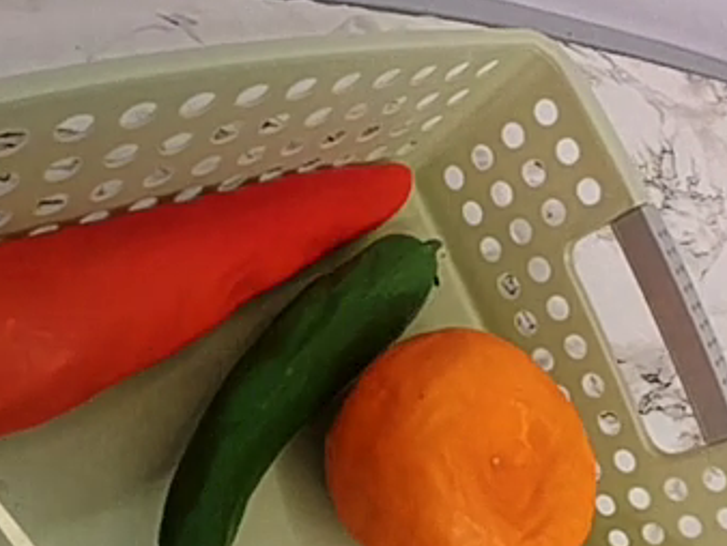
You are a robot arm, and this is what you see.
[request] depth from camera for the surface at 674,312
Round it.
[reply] About 22 centimeters
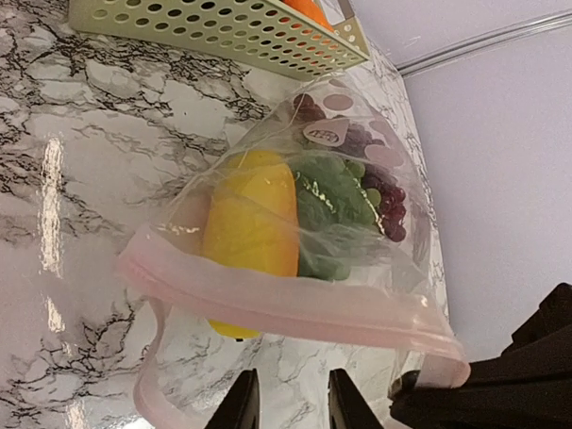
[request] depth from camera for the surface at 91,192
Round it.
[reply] About 15 centimeters
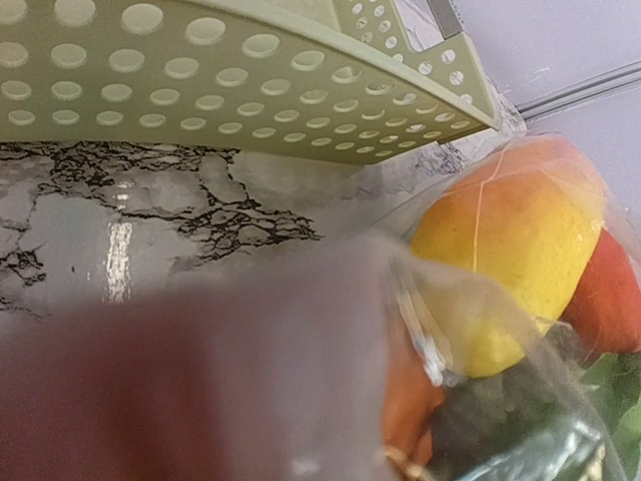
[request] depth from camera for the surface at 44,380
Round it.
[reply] About 8 centimeters
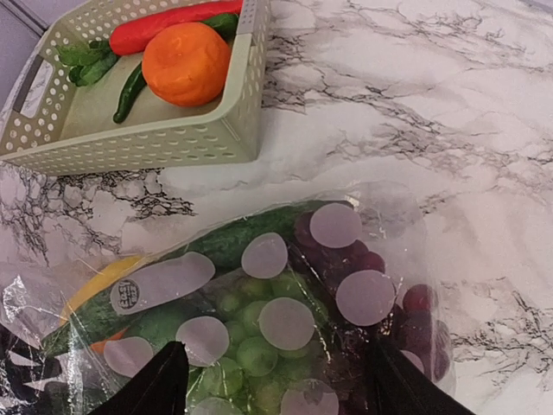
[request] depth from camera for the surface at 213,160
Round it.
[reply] About 23 centimeters
